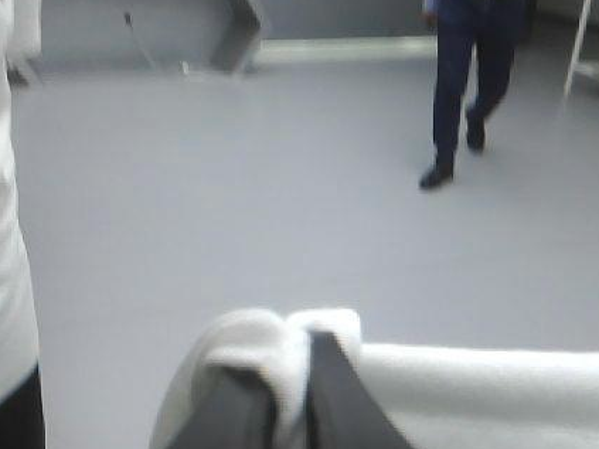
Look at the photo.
Which is further into the scene, the spot at (x=145, y=371) or the spot at (x=221, y=204)?
(1) the spot at (x=145, y=371)
(2) the spot at (x=221, y=204)
2
Report the depth value at the spot at (x=384, y=308).
(1) 7.29 metres
(2) 1.25 metres
(3) 4.05 metres
(4) 2.25 metres
4
Estimate the true distance between the spot at (x=221, y=204) and the spot at (x=384, y=308).
(1) 0.93 metres
(2) 0.53 metres
(3) 0.30 metres
1
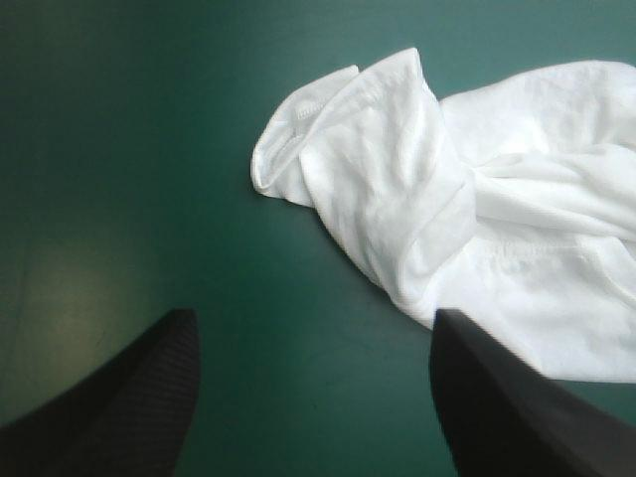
Report the depth value at the spot at (x=55, y=307).
(1) 0.56 metres
(2) 0.30 metres
(3) 0.16 metres
(4) 0.08 metres
2
Estimate the true distance between the spot at (x=55, y=307) and the spot at (x=84, y=324).
(1) 0.02 metres
(2) 0.04 metres
1
